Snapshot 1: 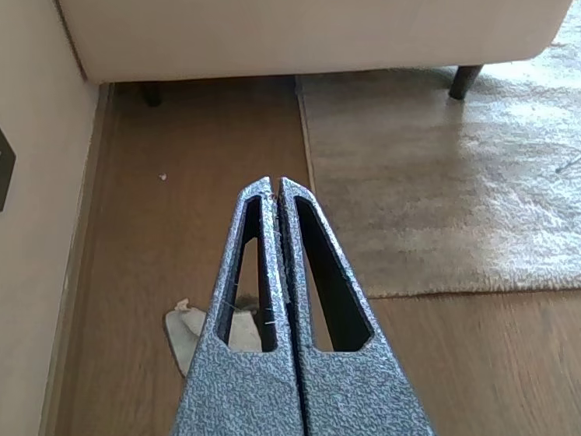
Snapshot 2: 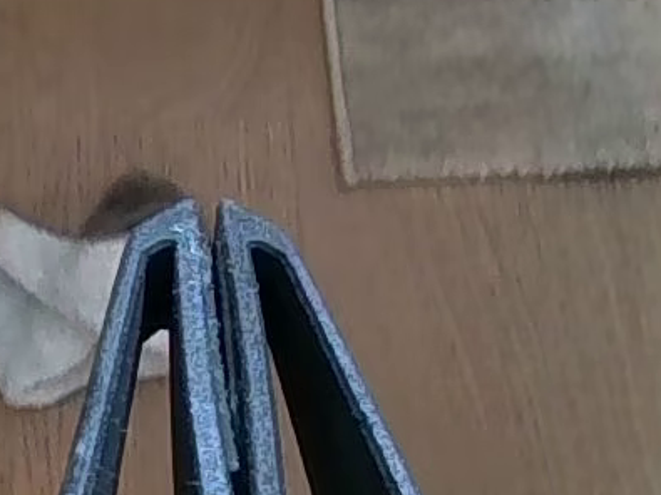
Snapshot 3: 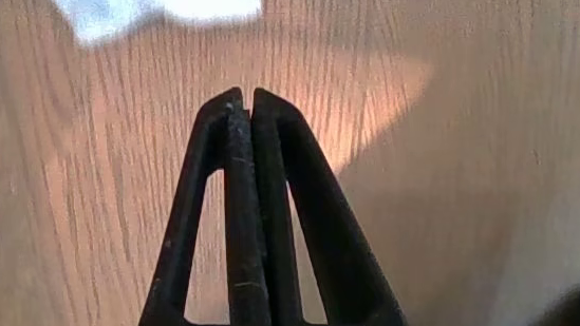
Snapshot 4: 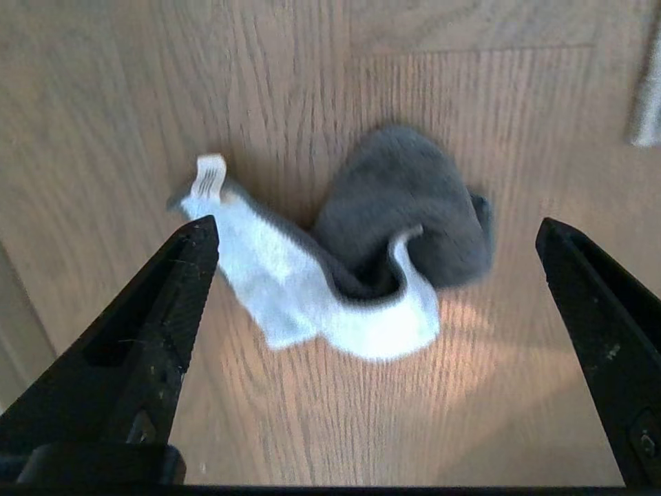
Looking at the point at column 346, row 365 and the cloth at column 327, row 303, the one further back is the point at column 346, row 365.
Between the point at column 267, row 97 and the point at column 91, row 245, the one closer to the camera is the point at column 267, row 97.
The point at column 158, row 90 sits 25 cm from the camera.
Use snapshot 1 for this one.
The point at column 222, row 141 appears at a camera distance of 103 cm.
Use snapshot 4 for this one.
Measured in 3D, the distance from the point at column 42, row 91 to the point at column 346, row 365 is 27 cm.
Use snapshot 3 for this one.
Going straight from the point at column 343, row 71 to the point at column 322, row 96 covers 2 cm.
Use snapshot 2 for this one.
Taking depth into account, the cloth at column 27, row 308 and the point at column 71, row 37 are 20 cm apart.
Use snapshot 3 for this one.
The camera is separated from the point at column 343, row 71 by 49 cm.
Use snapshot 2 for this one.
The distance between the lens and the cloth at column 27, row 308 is 66 cm.
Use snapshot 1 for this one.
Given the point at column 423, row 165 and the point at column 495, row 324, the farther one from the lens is the point at column 423, row 165.
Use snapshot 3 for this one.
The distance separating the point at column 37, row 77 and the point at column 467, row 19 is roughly 29 cm.
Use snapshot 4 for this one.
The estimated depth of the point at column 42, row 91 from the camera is 25 cm.
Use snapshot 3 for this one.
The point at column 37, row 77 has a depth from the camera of 46 cm.
